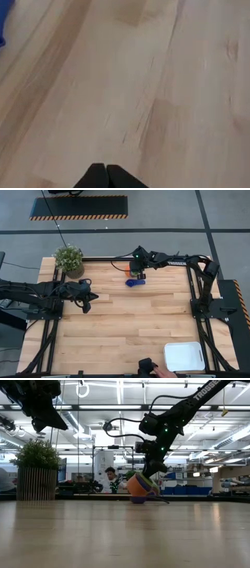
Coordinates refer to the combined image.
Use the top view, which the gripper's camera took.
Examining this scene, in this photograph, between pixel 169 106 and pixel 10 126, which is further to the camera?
pixel 169 106

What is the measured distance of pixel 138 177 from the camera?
12.38 inches

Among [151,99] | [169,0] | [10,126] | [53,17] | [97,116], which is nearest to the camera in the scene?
[10,126]

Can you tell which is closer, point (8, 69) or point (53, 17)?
point (8, 69)

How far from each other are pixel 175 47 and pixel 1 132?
24.8 cm

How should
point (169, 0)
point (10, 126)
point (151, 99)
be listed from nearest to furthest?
point (10, 126)
point (151, 99)
point (169, 0)

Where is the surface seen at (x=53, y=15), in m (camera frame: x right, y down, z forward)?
(-0.091, -0.099, 0.418)

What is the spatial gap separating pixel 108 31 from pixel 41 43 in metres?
0.090

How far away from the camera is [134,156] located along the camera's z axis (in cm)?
32.8

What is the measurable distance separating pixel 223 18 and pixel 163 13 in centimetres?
9.2

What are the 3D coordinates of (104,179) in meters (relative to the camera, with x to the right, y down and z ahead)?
(-0.006, 0.024, 0.090)

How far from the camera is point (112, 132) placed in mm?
336

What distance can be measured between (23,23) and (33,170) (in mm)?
193

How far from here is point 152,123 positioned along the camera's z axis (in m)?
0.358

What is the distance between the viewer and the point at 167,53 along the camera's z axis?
16.90 inches

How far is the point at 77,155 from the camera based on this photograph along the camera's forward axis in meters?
0.310

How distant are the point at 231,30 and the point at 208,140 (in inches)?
7.85

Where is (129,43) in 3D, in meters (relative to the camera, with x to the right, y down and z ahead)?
(0.004, -0.062, 0.423)

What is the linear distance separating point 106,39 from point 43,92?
0.116 metres

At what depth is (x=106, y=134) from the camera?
334mm

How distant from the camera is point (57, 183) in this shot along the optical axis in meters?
0.287

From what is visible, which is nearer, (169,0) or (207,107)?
(207,107)

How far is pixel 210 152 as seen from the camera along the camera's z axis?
14.03 inches
